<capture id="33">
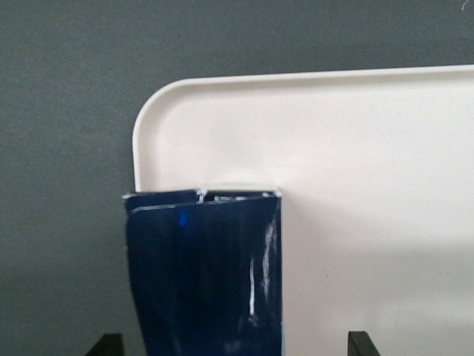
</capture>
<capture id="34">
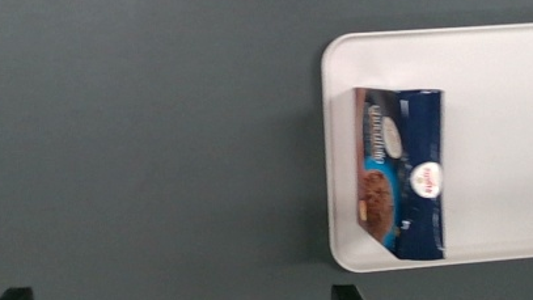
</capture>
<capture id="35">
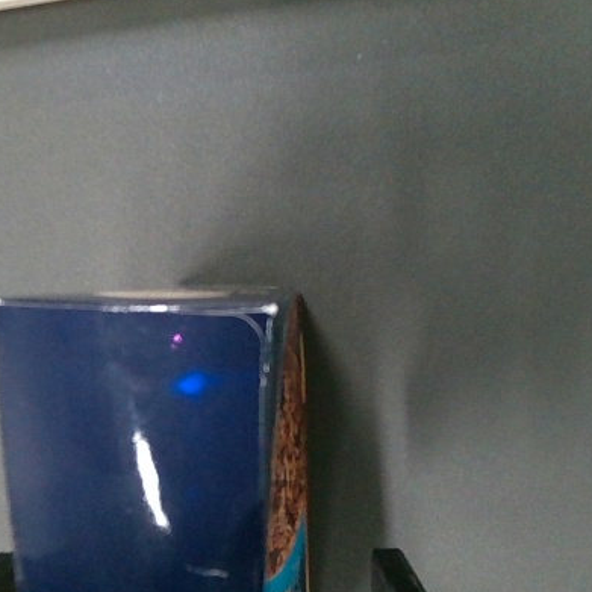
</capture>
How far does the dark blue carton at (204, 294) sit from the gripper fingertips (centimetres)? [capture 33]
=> 2.3
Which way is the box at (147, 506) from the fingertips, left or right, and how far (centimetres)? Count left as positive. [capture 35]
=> 0.5
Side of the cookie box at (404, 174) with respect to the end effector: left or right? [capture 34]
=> right
